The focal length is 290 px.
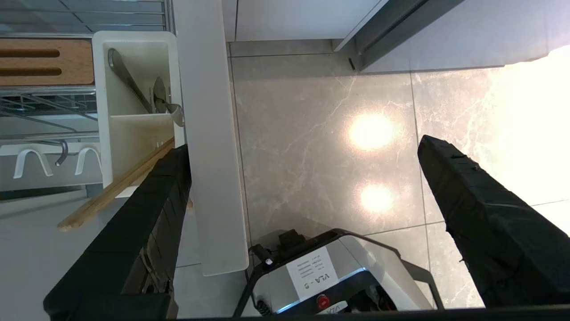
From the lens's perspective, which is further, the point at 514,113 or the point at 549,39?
the point at 514,113

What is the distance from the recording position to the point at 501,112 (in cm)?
100.4

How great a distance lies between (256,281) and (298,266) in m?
0.097

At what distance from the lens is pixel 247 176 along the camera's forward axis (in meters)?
0.848

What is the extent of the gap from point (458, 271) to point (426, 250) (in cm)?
16.5

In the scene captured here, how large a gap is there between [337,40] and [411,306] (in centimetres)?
74.4

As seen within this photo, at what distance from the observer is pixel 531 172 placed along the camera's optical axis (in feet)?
3.405

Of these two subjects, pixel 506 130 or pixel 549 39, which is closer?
pixel 549 39

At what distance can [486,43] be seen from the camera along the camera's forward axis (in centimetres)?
75.4

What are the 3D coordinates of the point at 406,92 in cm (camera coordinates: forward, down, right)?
(94.3, -24.2, 40.1)

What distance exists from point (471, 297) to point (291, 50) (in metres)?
1.072

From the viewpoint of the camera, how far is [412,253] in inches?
38.45

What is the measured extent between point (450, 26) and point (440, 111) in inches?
16.14

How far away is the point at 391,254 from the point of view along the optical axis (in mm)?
713

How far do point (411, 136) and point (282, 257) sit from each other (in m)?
0.595

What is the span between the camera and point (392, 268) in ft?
2.299

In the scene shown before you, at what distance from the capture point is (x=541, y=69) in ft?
3.357

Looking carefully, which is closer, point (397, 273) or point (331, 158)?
point (397, 273)

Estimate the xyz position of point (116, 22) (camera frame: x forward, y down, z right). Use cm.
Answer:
(55.2, -27.6, -32.4)

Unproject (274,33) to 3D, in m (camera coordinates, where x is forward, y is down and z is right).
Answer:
(0.705, -0.324, -0.026)

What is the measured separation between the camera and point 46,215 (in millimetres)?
518
